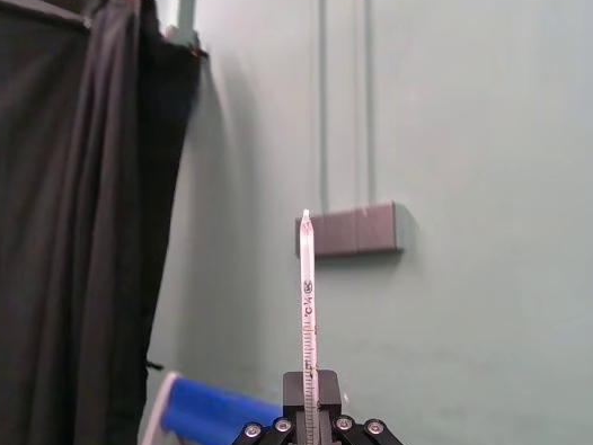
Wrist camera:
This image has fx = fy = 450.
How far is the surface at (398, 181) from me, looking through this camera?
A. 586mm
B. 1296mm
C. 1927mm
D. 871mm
D
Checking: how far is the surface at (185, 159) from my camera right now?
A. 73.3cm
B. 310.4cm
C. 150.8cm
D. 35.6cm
C
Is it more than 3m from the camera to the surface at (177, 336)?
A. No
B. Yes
A
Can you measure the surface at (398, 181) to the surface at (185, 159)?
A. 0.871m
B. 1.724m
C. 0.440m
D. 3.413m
A
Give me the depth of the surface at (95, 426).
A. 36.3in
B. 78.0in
A
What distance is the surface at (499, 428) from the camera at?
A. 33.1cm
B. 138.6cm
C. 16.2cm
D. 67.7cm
D
